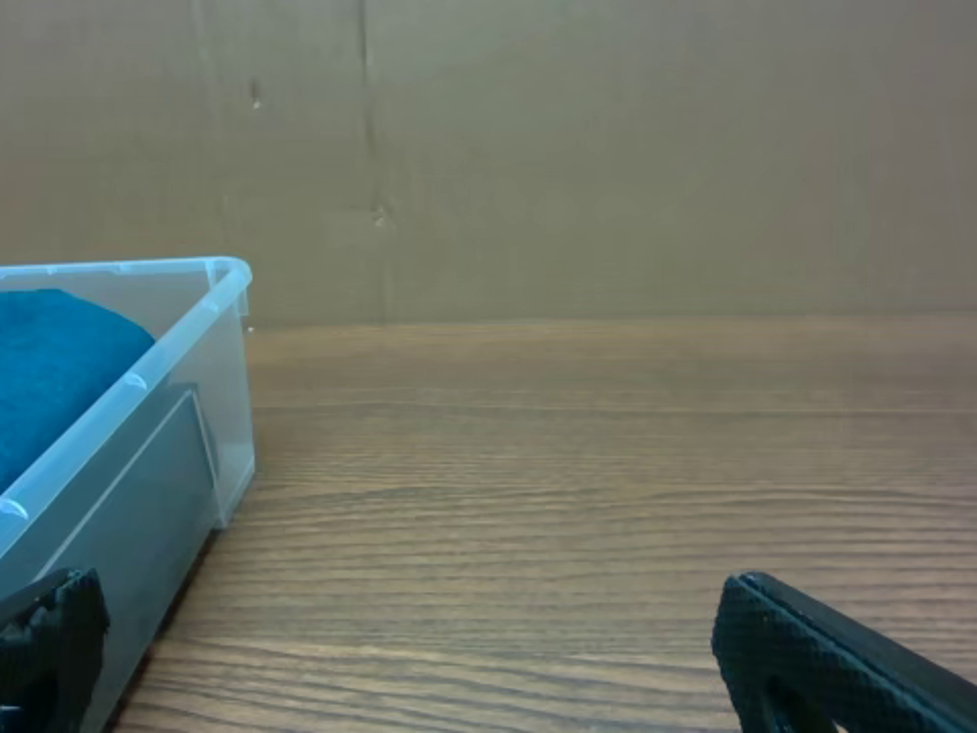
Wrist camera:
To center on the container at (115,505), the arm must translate left.
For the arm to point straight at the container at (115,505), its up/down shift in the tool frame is 0.09 meters down.
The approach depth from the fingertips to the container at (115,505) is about 0.15 meters.
